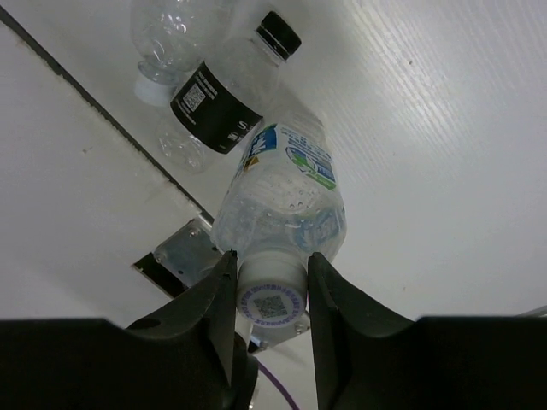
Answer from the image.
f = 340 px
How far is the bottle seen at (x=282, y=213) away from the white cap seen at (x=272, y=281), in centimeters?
About 4.1 cm.
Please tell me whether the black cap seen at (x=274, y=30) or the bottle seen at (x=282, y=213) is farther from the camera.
The black cap.
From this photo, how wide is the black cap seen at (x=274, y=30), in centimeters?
About 1.9 cm.
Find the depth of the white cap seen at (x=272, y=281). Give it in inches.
About 4.7 in.
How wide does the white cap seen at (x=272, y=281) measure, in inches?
About 0.8 in.
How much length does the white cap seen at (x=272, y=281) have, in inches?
About 1.1 in.
